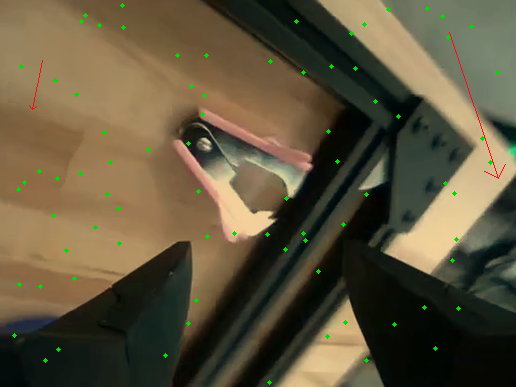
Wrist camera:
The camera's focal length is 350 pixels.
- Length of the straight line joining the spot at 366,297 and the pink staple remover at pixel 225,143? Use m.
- 0.08 m.
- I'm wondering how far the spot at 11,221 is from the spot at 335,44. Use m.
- 0.14 m.
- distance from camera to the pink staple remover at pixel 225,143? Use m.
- 0.14 m.
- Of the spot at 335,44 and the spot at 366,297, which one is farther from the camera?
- The spot at 335,44.
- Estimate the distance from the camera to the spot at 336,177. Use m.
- 0.17 m.
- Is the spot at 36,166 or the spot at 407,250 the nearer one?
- The spot at 36,166.
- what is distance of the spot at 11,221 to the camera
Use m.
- 0.13 m.
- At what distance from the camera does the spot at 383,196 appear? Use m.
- 0.20 m.
